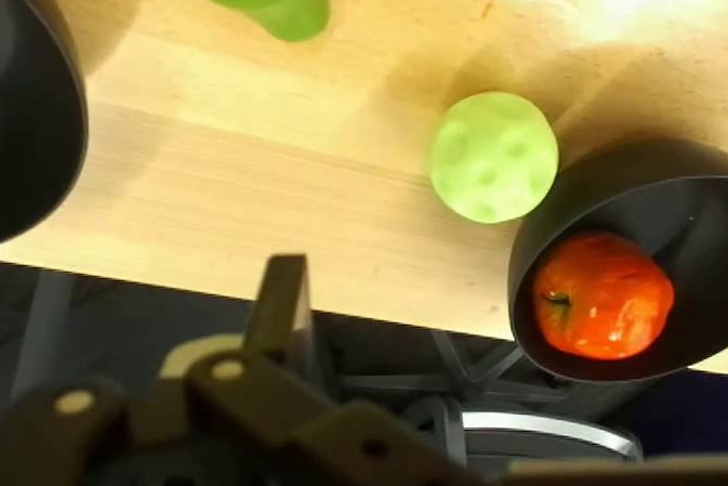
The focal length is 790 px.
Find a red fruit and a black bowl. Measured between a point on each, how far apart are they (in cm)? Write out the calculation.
Red fruit: at (603, 290), depth: about 44.9 cm
Black bowl: at (698, 211), depth: about 49.2 cm
Difference in the image plane: about 8.4 cm
Depth difference = 49.2 - 44.9 = 4.3 cm
Total distance = sqrt(difference in the image plane^2 + depth difference^2) = sqrt(8.4^2 + 4.3^2) = 9.4 cm
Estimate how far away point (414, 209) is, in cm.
46.6
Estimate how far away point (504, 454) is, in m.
1.51
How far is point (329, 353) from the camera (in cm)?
187.8
